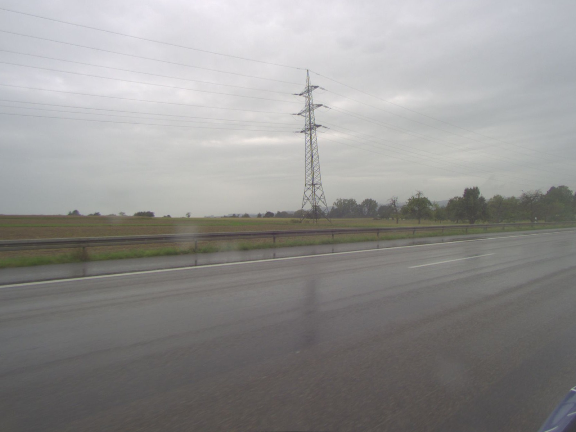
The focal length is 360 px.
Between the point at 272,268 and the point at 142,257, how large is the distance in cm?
520

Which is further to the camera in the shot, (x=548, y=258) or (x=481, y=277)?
(x=548, y=258)

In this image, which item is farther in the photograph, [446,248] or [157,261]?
[446,248]

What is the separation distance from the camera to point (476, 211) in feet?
224

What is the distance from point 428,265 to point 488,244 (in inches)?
382

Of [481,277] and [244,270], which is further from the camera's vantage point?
[244,270]

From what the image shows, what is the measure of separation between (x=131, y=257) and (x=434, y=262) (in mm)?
9924

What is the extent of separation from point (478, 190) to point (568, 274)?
6660 cm

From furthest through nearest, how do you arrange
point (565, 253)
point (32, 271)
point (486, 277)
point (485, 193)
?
point (485, 193)
point (565, 253)
point (32, 271)
point (486, 277)

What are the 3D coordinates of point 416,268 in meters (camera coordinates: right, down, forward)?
(3.46, 1.36, 9.54)

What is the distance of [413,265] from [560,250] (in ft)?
28.9

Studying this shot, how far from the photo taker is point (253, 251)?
14291 millimetres

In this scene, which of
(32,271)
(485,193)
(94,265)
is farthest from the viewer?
(485,193)

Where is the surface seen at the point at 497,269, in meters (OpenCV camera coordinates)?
(5.53, 1.36, 9.33)

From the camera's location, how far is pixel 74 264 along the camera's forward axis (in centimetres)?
1056

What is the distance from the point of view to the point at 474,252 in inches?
538

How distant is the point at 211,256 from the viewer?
1254cm

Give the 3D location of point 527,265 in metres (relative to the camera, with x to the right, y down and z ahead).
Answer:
(6.85, 1.35, 10.10)

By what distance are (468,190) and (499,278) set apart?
225ft

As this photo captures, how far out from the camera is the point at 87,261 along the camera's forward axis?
11.5 metres

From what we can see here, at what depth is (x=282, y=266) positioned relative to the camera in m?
9.85

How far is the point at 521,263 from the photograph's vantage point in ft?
34.0

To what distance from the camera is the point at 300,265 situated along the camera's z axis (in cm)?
1022
